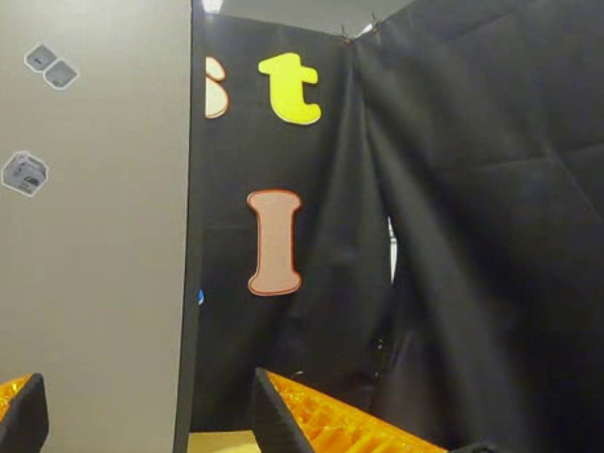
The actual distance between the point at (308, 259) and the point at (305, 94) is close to 527 millimetres.
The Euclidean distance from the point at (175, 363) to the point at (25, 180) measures 260 millimetres.
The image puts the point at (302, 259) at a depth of 1111 millimetres.
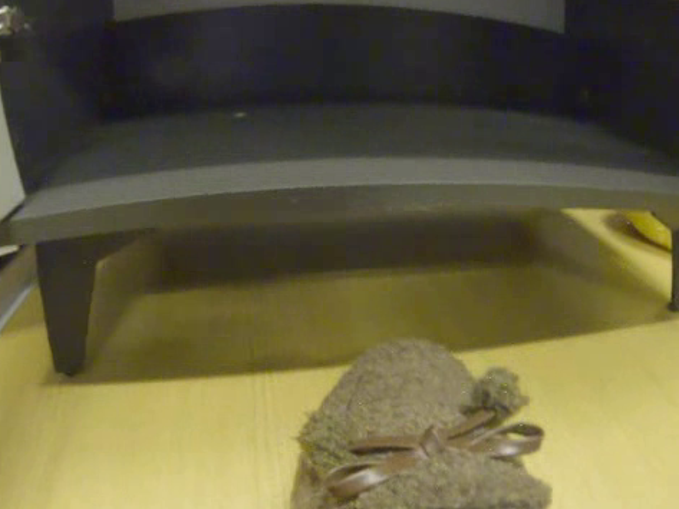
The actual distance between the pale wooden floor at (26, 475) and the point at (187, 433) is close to 99 millimetres.
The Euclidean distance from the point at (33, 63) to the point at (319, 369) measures 273 millimetres.
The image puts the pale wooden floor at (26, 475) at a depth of 178 millimetres.
